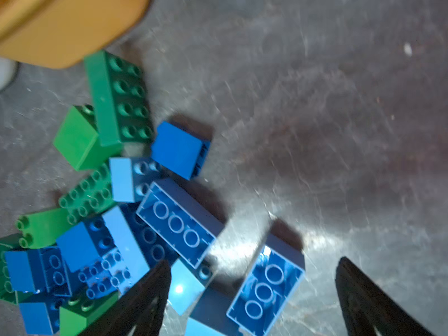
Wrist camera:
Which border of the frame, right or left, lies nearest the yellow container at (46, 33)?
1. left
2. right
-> 1
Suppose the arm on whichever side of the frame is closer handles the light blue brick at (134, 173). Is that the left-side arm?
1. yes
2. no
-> 1
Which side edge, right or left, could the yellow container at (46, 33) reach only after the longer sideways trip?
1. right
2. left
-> 1
